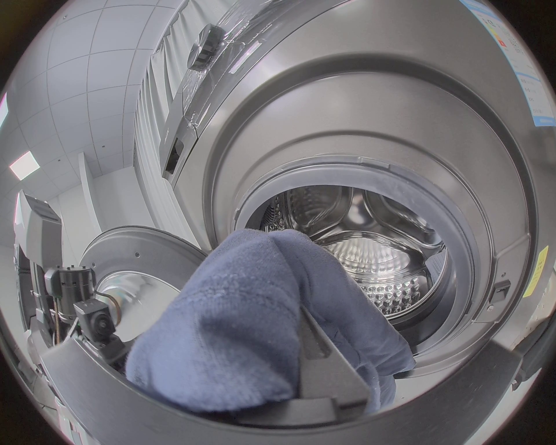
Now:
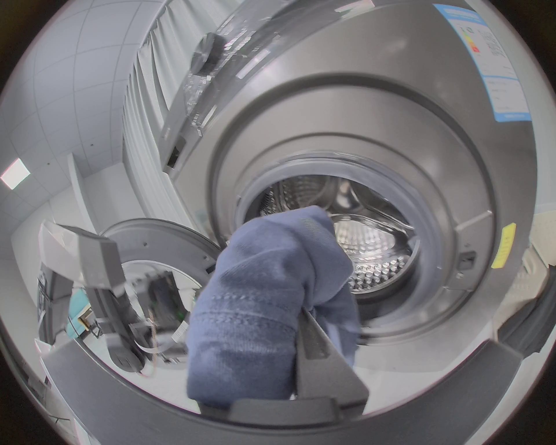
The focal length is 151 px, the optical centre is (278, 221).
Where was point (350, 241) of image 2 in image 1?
[360, 259]
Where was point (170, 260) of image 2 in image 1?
[163, 275]
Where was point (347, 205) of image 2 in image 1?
[360, 221]
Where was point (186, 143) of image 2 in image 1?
[183, 146]
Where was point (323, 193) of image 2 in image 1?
[333, 208]
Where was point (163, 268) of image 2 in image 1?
[155, 283]
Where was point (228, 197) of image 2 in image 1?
[226, 208]
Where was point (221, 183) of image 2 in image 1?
[219, 192]
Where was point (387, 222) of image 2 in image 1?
[400, 240]
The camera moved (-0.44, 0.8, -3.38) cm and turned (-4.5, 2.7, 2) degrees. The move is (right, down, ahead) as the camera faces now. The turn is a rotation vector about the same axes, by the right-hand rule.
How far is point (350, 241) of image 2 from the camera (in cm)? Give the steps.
Match in image 1: (360, 259)
Lens distortion: too large to triangulate
Depth ≈ 46.6 cm
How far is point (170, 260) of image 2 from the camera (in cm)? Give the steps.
Match in image 1: (163, 275)
Lens distortion: too large to triangulate
Depth ≈ 25.7 cm
